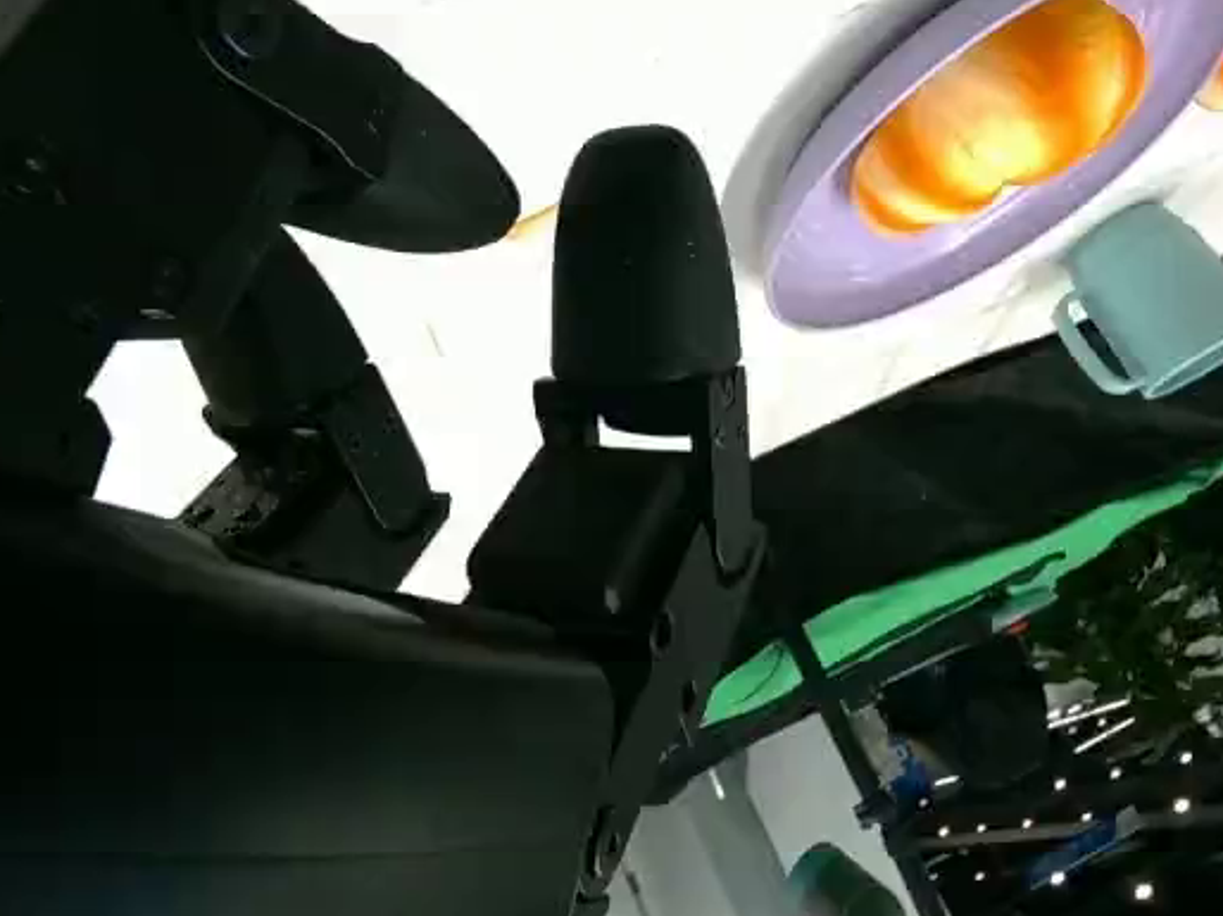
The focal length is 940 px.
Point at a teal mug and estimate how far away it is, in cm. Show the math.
Pixel: (1152, 300)
Opposite edges: (1072, 359), (1217, 255)
Apparent size = sqrt((1217 - 1072)^2 + (359 - 255)^2) = 178 px
Actual size ≈ 9.4 cm
Distance from the camera = focal length * actual size / apparent size = 940 * 9.4 / 178 = 49.6 cm
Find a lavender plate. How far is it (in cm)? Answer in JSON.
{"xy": [872, 267], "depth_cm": 41.2}
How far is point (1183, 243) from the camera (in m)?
0.518
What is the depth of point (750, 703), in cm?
105.9
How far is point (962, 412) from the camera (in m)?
1.037
